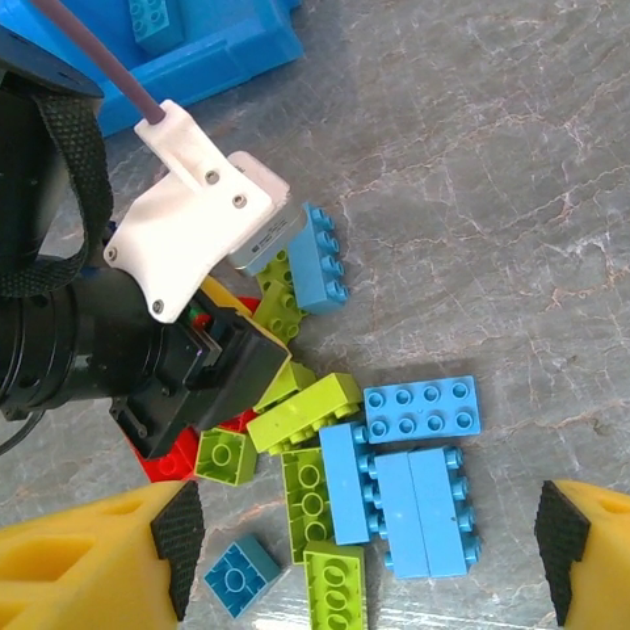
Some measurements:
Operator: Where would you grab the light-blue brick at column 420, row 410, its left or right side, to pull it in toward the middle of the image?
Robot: left
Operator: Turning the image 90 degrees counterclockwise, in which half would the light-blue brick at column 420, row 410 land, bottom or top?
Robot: top
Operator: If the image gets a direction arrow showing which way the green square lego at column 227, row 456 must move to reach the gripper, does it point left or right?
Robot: right
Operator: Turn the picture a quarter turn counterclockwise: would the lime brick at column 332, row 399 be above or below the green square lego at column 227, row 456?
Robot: above
